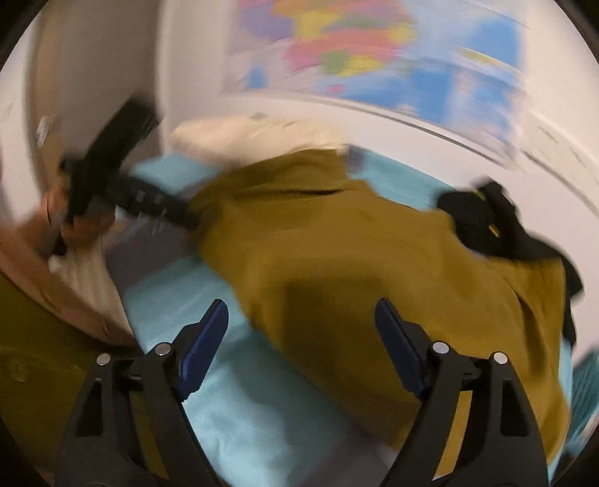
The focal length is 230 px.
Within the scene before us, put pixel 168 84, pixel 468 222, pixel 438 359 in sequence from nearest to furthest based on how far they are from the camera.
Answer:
pixel 438 359
pixel 468 222
pixel 168 84

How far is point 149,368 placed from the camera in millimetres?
59

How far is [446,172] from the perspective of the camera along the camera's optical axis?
39.3 cm

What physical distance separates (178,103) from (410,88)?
1325mm

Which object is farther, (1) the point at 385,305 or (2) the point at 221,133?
(2) the point at 221,133

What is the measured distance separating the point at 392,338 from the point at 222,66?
0.985m

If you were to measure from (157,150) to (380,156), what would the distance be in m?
1.415

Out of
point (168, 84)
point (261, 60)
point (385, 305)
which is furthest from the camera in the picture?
point (168, 84)

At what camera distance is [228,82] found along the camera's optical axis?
70.0 cm

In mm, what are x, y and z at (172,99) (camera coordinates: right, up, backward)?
(-798, 930, -1101)

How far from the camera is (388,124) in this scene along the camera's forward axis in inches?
17.06

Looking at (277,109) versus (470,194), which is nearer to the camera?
(470,194)

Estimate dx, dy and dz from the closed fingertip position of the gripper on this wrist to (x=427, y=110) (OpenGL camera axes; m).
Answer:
(0.257, 0.303, -0.217)

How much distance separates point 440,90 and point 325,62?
289 mm

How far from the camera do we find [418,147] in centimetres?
41.2

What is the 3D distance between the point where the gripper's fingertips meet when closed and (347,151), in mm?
506

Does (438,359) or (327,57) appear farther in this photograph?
(327,57)

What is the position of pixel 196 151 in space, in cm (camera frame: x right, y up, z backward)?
(-26.8, 24.8, -53.7)

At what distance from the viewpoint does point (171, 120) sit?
1.235m

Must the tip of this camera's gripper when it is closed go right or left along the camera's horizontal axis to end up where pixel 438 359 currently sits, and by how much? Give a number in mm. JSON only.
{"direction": "right", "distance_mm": 48}

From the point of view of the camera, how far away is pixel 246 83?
649mm

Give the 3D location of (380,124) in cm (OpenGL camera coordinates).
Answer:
(18.8, 27.3, -44.8)

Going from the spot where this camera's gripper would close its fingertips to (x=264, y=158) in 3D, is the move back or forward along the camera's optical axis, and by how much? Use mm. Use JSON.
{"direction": "forward", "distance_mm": 315}

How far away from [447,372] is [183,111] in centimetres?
152.9

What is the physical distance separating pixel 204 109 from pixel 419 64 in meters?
0.990

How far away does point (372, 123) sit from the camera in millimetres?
460

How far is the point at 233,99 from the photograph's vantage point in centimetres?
74.0
